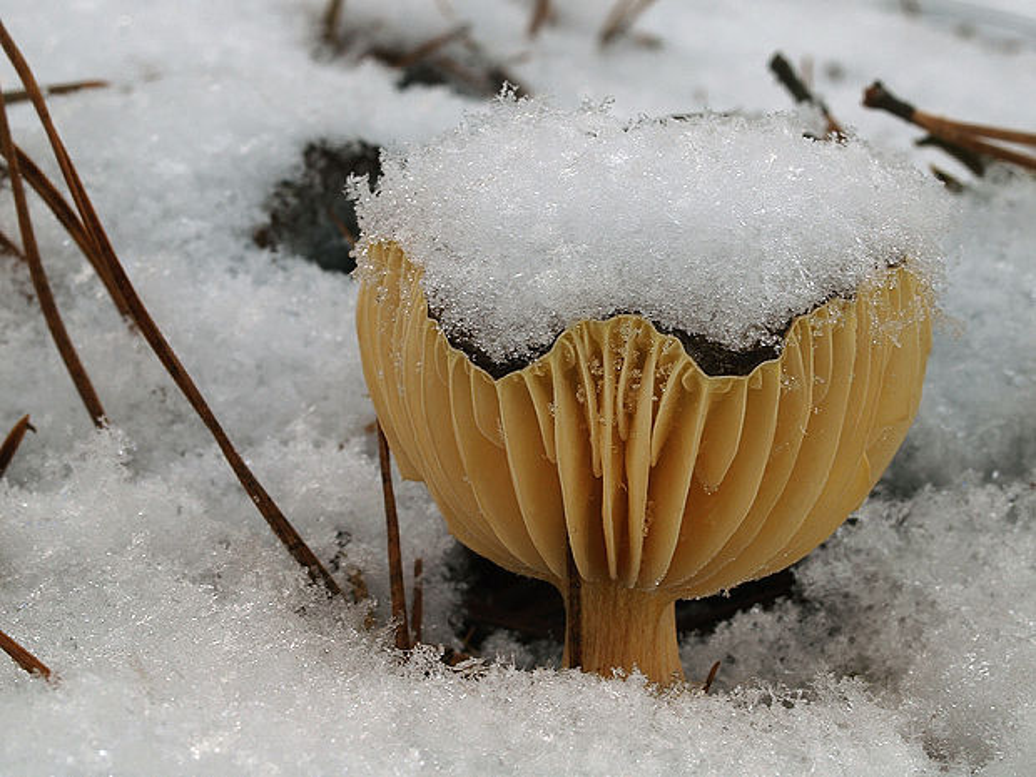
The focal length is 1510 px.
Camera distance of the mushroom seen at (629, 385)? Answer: The camera is 95mm from the mushroom seen at (629, 385).
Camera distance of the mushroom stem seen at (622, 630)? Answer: The camera is 109mm from the mushroom stem seen at (622, 630).
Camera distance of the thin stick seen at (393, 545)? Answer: The camera is 113mm from the thin stick seen at (393, 545).
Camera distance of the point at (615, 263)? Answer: The camera is 94mm from the point at (615, 263).
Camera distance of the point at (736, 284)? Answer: The camera is 94mm from the point at (736, 284).
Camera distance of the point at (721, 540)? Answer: The camera is 102mm from the point at (721, 540).
